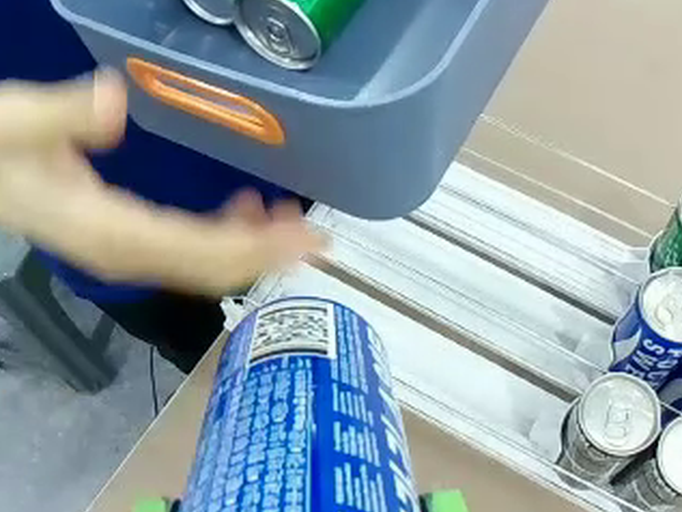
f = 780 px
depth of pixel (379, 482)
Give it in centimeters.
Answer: 12.9 centimeters.
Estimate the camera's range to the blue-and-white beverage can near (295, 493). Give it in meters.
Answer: 0.120 meters.
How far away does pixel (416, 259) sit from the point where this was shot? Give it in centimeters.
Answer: 63.8 centimeters.
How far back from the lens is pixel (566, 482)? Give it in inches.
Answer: 20.9 inches.
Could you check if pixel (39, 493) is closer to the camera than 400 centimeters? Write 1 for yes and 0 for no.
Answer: 1
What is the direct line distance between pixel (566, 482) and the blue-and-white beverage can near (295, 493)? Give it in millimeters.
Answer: 463 millimeters.
